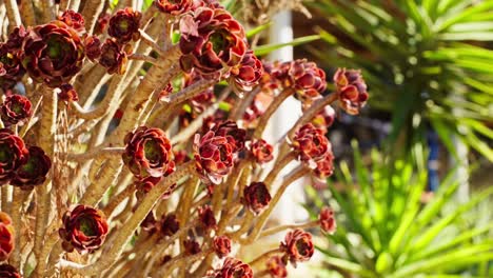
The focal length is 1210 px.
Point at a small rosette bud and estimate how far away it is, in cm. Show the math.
Location: (83, 230)
Edge pixels: (65, 250), (100, 211)
Size in the image = sqrt((100 - 65)^2 + (250 - 211)^2) = 52 px
Real size ≈ 8.9 cm
Depth = focal length * real size / size in the image = 1210 * 8.9 / 52 = 207.1 cm
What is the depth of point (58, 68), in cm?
194.9
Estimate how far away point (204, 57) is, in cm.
193.7
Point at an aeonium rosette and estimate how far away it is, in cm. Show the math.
Location: (211, 41)
Edge pixels: (199, 73), (222, 8)
Size in the image = sqrt((222 - 199)^2 + (73 - 8)^2) = 69 px
Real size ≈ 11.0 cm
Depth = focal length * real size / size in the image = 1210 * 11.0 / 69 = 192.9 cm
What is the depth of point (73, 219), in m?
2.053
